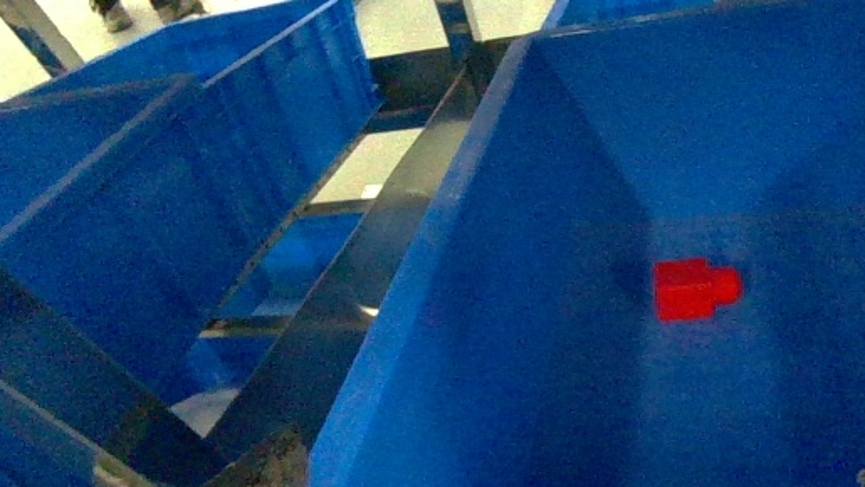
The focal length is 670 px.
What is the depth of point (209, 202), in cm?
60.9
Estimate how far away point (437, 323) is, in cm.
28.4
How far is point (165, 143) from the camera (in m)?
0.55
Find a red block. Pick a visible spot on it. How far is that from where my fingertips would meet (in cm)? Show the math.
Where the fingertips would meet: pixel (587, 451), depth ≈ 10.1 cm
Red block: pixel (697, 288), depth ≈ 45.9 cm
Forward = object depth − fingertip depth = 45.9 − 10.1 = 35.8 cm
Right of the fingertips ≈ 10.7 cm
Down from the fingertips ≈ -3.1 cm
Total distance = √(forward² + right² + down²) = √(35.8² + 10.7² + (-3.1)²) = 37.5 cm
